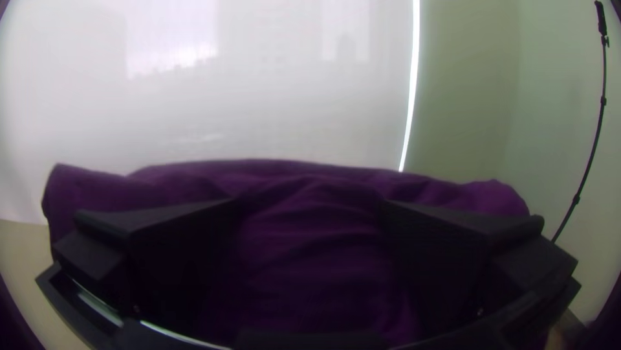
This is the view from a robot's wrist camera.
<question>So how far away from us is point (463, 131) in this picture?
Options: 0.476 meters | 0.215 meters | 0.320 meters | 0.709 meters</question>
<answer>0.476 meters</answer>
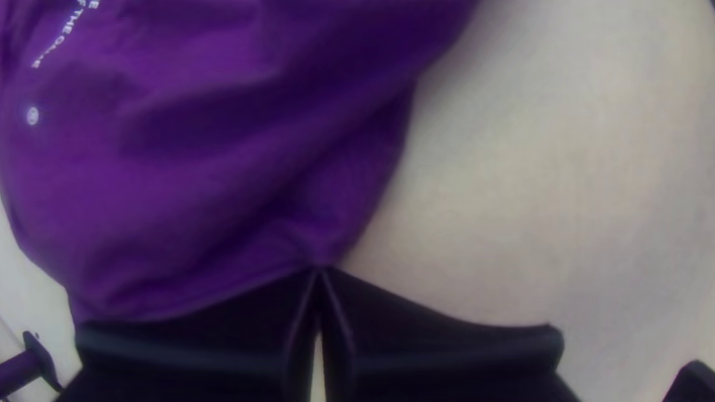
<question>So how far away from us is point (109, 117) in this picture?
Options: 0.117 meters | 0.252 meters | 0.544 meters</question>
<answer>0.117 meters</answer>
